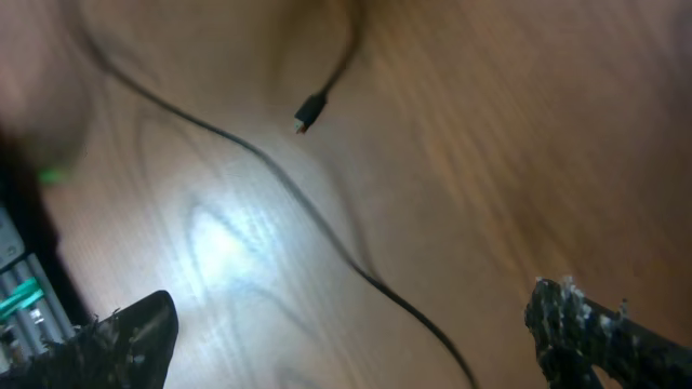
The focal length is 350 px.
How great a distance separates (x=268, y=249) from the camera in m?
0.35

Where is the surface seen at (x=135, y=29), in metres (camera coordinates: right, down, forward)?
(-0.223, -0.176, 0.374)

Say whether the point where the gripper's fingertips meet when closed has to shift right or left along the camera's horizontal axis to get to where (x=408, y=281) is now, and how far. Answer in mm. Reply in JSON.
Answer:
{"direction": "right", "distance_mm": 61}

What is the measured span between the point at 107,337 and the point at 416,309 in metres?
0.29

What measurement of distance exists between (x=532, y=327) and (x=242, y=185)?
0.990ft

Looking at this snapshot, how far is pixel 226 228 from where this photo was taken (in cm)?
35.2

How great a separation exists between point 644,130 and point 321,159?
28.5 cm

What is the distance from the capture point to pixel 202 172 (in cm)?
35.8

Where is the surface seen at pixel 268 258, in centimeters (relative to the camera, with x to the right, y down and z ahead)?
(-7.3, 6.5, 34.5)

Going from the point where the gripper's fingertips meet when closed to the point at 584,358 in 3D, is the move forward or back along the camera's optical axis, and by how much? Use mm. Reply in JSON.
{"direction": "back", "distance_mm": 17}

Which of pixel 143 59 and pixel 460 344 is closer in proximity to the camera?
pixel 460 344

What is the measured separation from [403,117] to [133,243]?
30.7 centimetres

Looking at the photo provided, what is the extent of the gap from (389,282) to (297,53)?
0.24m

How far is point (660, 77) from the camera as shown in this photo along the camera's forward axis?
0.983 feet

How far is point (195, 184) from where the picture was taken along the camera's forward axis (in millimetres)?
359

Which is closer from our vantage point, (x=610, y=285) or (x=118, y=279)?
(x=610, y=285)

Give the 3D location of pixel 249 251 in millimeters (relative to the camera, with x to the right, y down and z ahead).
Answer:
(-93, 58, 348)

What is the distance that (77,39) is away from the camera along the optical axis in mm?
384

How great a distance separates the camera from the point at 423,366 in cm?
32.1

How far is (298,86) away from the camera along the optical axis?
0.35 m

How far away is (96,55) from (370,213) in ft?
1.13

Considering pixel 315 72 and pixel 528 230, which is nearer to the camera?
pixel 528 230

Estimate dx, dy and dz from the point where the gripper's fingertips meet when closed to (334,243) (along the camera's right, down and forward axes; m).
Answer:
(-0.008, 0.014, 0.242)

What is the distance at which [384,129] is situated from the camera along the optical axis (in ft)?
1.09

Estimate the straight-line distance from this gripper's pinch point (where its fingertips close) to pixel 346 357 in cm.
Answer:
26.6
